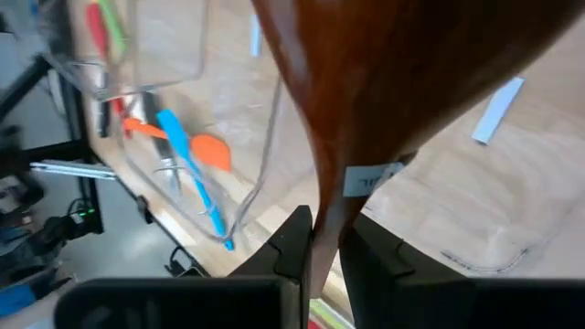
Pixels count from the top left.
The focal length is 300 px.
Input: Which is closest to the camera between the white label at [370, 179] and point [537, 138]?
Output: the white label at [370, 179]
